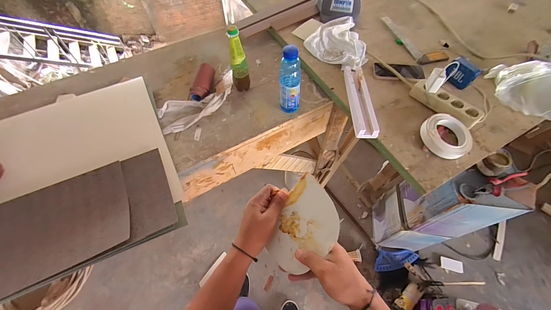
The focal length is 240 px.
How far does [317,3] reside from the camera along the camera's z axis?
1.037 metres

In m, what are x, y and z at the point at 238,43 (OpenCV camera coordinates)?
(-0.109, -0.331, 0.704)

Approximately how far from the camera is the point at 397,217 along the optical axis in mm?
1102

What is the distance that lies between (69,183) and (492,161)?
4.128 ft

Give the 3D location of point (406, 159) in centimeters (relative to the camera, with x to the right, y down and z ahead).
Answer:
(36.3, 1.3, 65.3)

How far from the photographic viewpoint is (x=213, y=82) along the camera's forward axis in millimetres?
852

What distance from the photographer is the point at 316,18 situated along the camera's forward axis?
3.291ft

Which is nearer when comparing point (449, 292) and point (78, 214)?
point (78, 214)

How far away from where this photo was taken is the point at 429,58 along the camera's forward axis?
2.781ft

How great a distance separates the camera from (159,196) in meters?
0.609

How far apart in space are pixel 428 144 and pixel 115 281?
1.549 m

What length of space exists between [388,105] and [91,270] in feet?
5.352

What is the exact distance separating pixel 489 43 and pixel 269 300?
149.4 cm

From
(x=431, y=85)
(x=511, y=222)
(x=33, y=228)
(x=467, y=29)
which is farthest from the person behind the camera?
(x=511, y=222)

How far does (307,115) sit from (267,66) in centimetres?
29.0

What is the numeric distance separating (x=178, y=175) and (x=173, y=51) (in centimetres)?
60.3

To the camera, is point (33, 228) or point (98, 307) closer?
point (33, 228)

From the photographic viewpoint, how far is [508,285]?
1259 mm

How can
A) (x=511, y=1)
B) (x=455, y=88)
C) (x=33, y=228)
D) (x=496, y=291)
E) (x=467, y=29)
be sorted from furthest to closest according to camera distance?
(x=496, y=291)
(x=511, y=1)
(x=467, y=29)
(x=455, y=88)
(x=33, y=228)

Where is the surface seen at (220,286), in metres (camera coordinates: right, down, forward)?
(-0.082, 0.195, 0.349)

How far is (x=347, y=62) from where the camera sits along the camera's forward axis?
83.5 cm

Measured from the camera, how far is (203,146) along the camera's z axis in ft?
2.367
